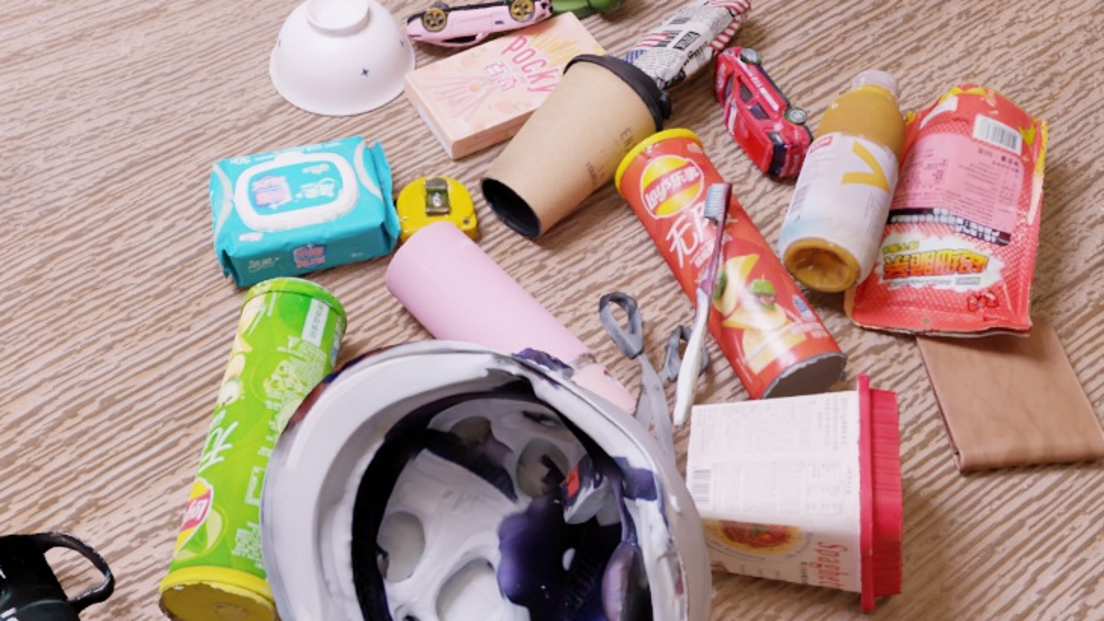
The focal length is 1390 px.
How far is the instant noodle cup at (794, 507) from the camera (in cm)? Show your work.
Edge pixels: (863, 375), (863, 610)
Real size parallel to the image plane: about 14.2 cm
Size in the image = 610 - 375 = 235 px
Depth = focal length * real size / size in the image = 1390 * 14.2 / 235 = 84.0 cm
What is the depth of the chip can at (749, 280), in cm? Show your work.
Edge pixels: (647, 137), (810, 394)
Real size parallel to the image plane: about 21.2 cm
Size in the image = sqrt((810 - 647)^2 + (394 - 137)^2) = 304 px
Depth = focal length * real size / size in the image = 1390 * 21.2 / 304 = 96.9 cm
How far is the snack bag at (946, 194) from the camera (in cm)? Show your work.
Edge pixels: (956, 86), (956, 335)
Real size parallel to the image plane: about 18.2 cm
Size in the image = 335 - 86 = 249 px
Depth = focal length * real size / size in the image = 1390 * 18.2 / 249 = 101.6 cm
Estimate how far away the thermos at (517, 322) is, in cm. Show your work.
Edge pixels: (425, 227), (627, 412)
Real size parallel to the image plane: about 18.0 cm
Size in the image = sqrt((627 - 425)^2 + (412 - 227)^2) = 274 px
Depth = focal length * real size / size in the image = 1390 * 18.0 / 274 = 91.3 cm
